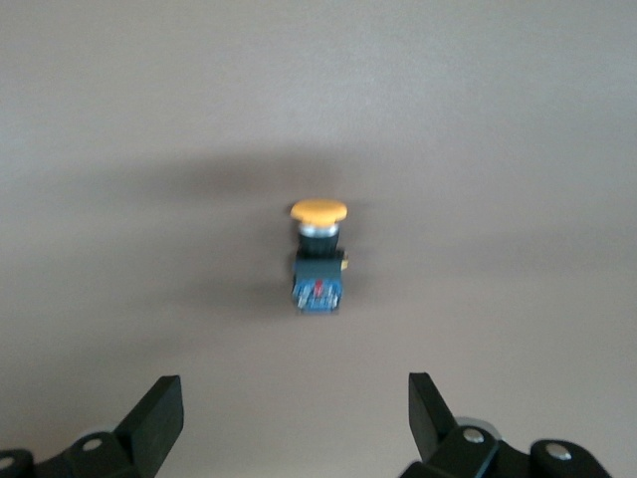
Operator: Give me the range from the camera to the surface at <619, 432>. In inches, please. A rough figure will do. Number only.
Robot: 15
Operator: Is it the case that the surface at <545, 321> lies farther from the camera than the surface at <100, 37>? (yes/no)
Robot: yes
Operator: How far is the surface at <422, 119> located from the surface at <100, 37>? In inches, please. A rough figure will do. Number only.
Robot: 9
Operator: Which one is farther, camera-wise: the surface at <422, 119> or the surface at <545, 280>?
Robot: surface at <545, 280>
